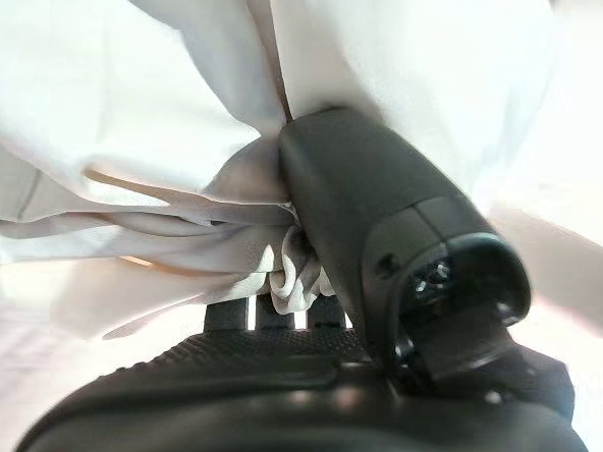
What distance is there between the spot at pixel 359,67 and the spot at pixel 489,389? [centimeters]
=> 7.3cm
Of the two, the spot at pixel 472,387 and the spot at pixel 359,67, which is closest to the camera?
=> the spot at pixel 472,387
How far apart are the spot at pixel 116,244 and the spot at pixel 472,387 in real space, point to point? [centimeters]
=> 10.3cm
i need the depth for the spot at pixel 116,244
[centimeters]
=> 10.2cm
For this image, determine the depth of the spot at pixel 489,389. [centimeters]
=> 4.7cm
